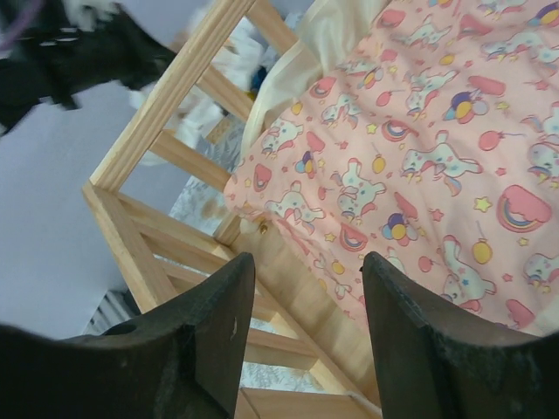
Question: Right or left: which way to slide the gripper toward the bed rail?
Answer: left

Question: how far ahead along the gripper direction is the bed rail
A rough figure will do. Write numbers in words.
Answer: six centimetres

